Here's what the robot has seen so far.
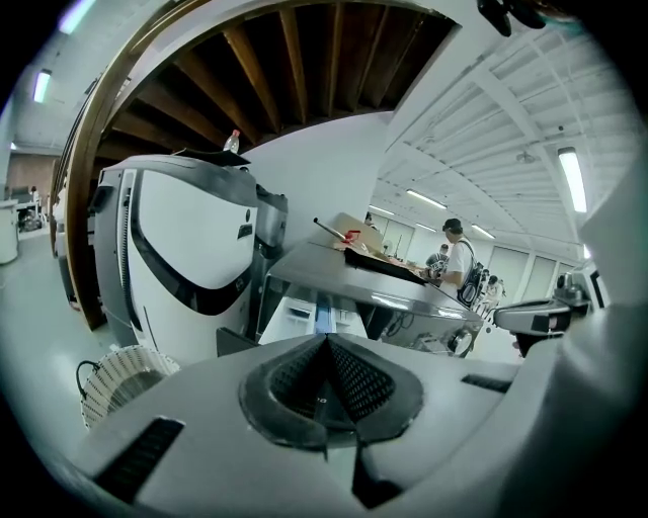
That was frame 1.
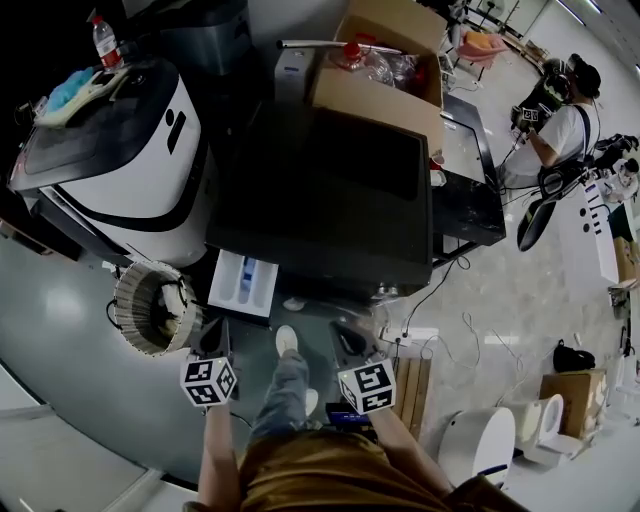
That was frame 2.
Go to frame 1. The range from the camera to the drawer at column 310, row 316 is 26.6 cm.
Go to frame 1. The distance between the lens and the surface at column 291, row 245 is 166.9 cm.
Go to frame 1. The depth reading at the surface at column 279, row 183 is 145.8 cm.
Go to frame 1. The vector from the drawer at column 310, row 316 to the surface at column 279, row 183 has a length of 155.0 cm.
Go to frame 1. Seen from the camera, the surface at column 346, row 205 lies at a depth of 159.9 cm.
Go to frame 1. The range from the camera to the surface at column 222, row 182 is 37.6 cm.
